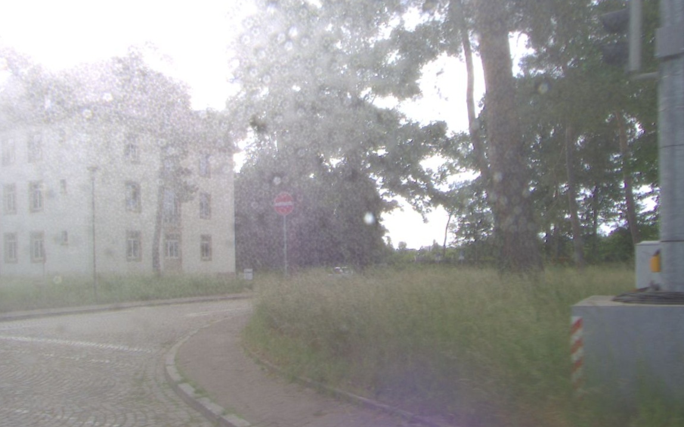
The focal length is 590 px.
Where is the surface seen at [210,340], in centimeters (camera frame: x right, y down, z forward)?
(-266, 247, 1159)

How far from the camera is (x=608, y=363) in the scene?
14.1 feet

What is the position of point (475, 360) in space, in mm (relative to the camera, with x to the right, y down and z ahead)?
(1242, 1310, 5380)

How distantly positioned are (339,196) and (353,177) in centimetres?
85

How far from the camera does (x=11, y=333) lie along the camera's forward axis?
13752 mm

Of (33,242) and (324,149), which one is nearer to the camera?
(324,149)

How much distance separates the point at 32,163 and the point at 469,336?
4351 centimetres

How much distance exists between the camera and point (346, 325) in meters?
7.46

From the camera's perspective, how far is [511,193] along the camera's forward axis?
11.2 metres

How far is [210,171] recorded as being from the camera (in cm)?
5176

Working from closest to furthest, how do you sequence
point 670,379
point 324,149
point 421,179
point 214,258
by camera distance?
point 670,379 → point 421,179 → point 324,149 → point 214,258

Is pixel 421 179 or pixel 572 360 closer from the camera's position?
pixel 572 360

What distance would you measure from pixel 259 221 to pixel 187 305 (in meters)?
56.9

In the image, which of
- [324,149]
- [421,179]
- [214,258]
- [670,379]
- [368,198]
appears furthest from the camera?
[214,258]

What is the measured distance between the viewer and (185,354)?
9.94 meters

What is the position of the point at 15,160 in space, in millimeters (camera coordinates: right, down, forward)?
(-24468, -3798, 43621)

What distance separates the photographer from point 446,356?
579cm

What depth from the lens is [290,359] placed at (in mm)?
7902

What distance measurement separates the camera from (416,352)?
6.52m

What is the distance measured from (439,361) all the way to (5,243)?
45.9 meters

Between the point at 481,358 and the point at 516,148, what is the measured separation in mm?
7069

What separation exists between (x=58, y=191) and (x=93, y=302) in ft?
68.6

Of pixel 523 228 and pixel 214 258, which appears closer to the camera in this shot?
pixel 523 228
